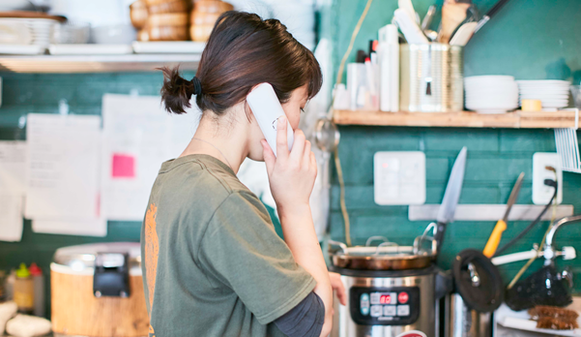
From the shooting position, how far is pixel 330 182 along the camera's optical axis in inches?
63.8

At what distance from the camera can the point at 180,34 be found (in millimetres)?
1672

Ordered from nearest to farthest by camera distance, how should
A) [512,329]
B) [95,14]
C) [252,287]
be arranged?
[252,287] < [512,329] < [95,14]

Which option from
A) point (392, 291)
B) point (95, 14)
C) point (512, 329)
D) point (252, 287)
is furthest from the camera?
point (95, 14)

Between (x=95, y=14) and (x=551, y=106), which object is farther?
(x=95, y=14)

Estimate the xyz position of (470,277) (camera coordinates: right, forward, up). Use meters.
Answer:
(0.51, 1.44, -0.31)

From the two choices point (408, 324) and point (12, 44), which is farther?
point (12, 44)

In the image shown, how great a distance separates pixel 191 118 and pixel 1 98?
27.8 inches

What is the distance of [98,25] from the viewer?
1839 mm

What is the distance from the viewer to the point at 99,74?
187 centimetres

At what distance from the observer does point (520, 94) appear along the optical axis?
1.56 meters

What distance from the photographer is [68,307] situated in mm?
1540

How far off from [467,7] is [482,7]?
145mm

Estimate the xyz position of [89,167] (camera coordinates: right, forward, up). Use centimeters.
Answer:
(-74, 186, 1)

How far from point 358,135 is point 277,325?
37.2 inches

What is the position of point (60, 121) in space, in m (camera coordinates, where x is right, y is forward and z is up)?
(-0.84, 1.86, 0.17)

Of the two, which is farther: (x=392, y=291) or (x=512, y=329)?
(x=512, y=329)

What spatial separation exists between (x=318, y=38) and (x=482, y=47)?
579mm

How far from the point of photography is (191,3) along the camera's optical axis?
173cm

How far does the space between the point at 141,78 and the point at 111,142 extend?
0.26 metres

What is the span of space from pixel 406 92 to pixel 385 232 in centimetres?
44

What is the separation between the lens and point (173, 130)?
188 cm

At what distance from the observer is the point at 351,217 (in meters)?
1.60
